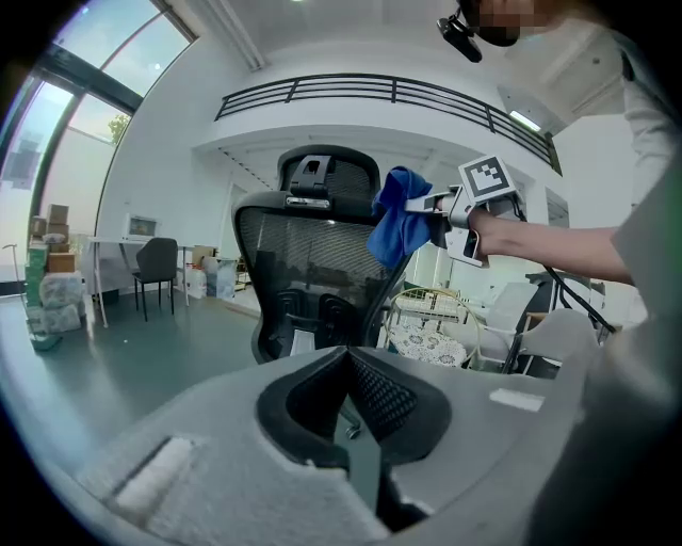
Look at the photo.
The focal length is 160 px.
I'm checking: the headrest at pixel (x=325, y=176) further than 60 cm from the camera? Answer yes or no.
Answer:
no
Need the farther of pixel (x=234, y=344) and pixel (x=417, y=304) from the camera.
Answer:
pixel (x=417, y=304)
Estimate, in the real 3D scene, the distance from pixel (x=214, y=338) to the headrest at pixel (x=325, y=176). (Unit: cm) Just the number.
Answer:
176.7
Hey, which is nearer the camera, pixel (x=378, y=145) or pixel (x=302, y=338)?
Answer:
pixel (x=302, y=338)
How far back from the lens is pixel (x=327, y=148), in cm? Just the number.
Answer:
32.8
